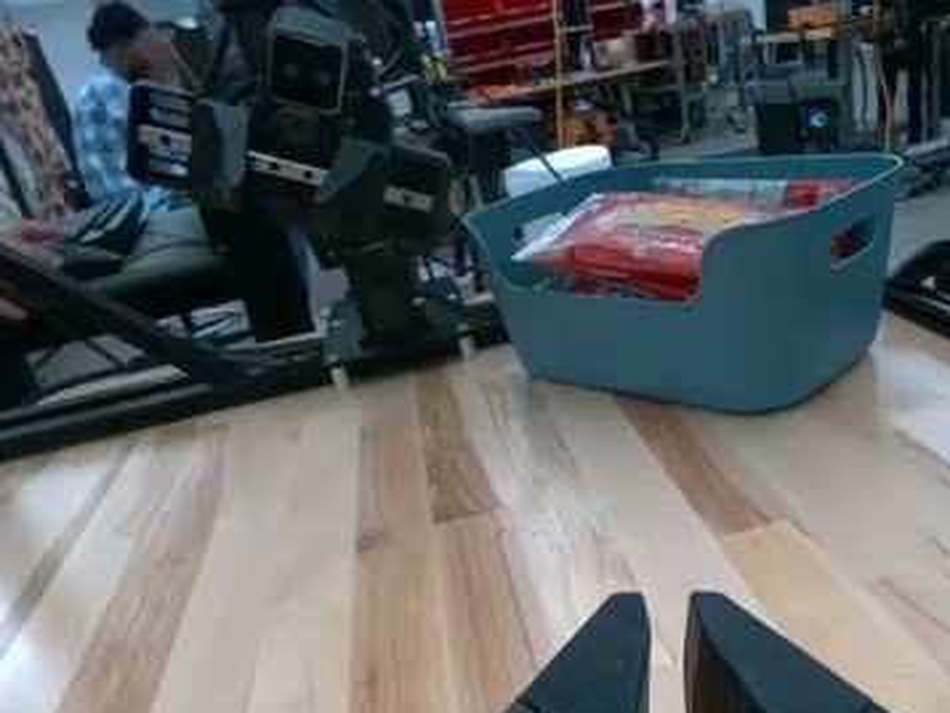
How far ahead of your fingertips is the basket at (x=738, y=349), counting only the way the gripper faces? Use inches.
16.3 inches
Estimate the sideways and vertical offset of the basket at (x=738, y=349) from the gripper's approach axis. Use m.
Right by 0.078 meters, then down by 0.048 meters
